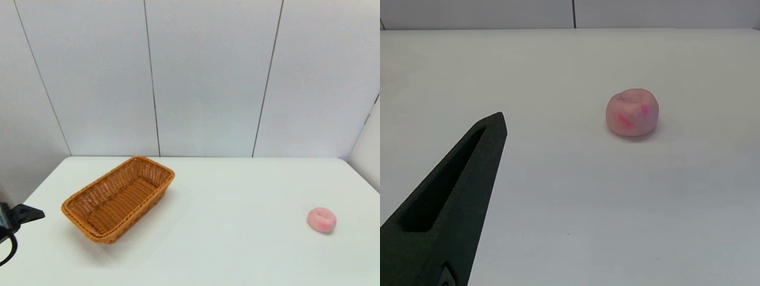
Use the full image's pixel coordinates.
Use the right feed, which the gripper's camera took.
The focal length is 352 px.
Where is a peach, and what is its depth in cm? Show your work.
Position in the image: (632, 111)
Edge pixels: (605, 113), (658, 113)
Size in pixels = 658 - 605 = 53 px
Actual size ~ 6.2 cm
Depth = focal length * actual size / size in pixels = 352 * 6.2 / 53 = 41.2 cm
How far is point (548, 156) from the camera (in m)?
0.399
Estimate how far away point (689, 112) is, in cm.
45.8
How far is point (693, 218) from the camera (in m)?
0.329
